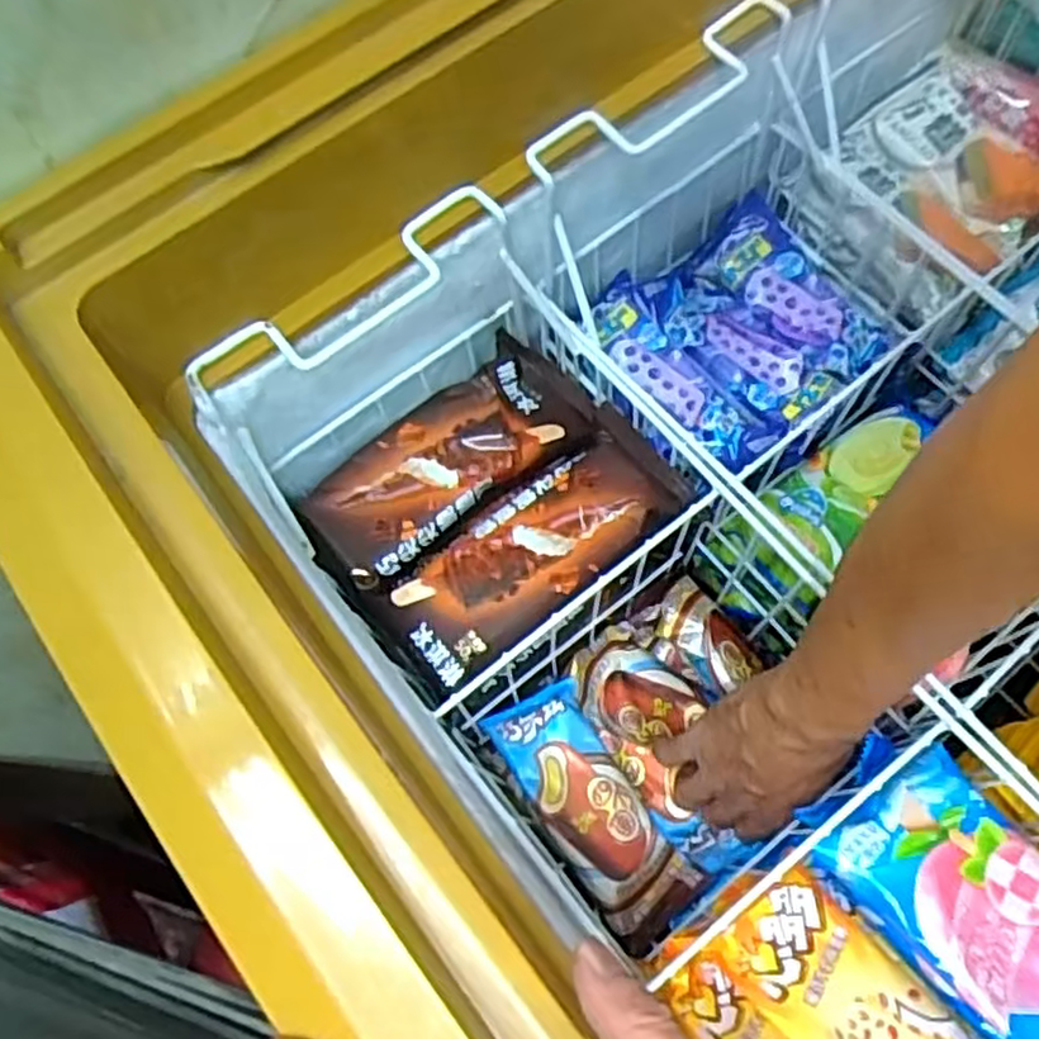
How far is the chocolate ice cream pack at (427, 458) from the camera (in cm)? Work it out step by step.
Edge pixels: (328, 569), (561, 372)
Real span ≈ 19.8 cm
Span in pixels = √((561 − 328)² + (569 − 372)²) = 305 px
Focal length ≈ 860 px
Distance = focal length × real span ÷ span in pixels = 860 × 19.8 ÷ 305 = 55.8 cm
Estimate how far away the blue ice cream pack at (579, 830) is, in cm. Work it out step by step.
Edge pixels: (519, 702), (668, 925)
Real span ≈ 18.5 cm
Span in pixels = √((668 − 519)² + (925 − 702)²) = 268 px
Distance = focal length × real span ÷ span in pixels = 860 × 18.5 ÷ 268 = 59.4 cm
